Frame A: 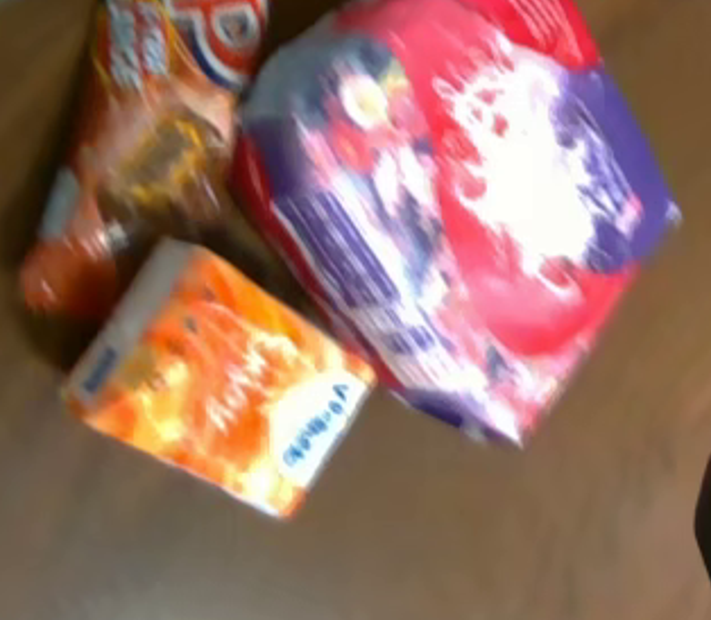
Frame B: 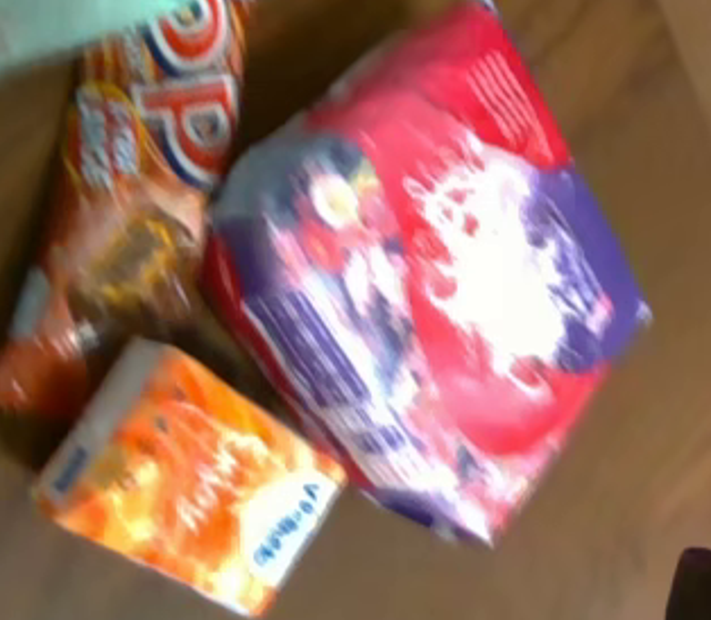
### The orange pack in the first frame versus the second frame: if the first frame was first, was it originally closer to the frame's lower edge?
No.

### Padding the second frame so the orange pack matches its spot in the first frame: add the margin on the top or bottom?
Bottom.

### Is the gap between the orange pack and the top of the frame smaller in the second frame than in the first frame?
No.

